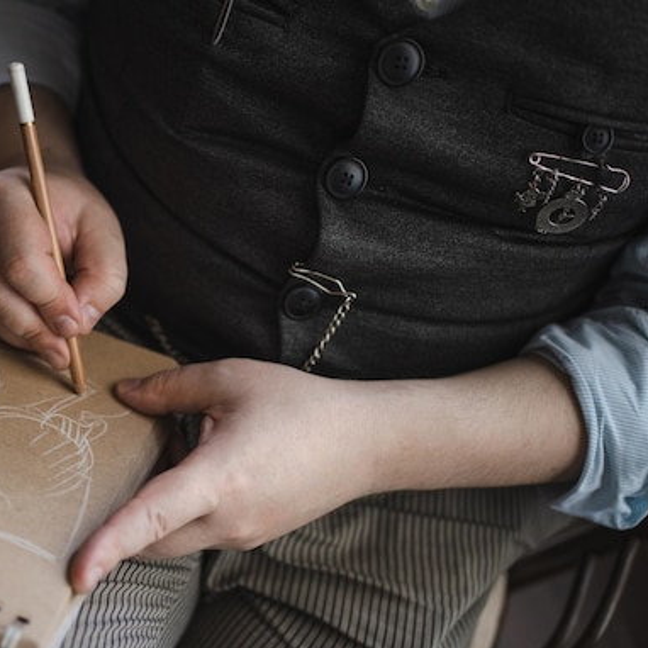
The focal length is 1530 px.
distance camera the metal chain on vest at <328, 290>
Report lengths in cm.
=> 77.5
Tell me the distance from the viewpoint to the shirt cuff at <616, 418>. Report lengths in cm.
=> 76.8
Find the distance between the brooch pin on vest at <577, 194> and the camera. Report lengths in cm.
=> 74.0
Estimate how far from the lens the white pencil at <43, 197> is. Report lengths in cm.
=> 72.5
Which one is more distant from the lens: the point at <44, 538> or the point at <70, 194>?
=> point at <70, 194>
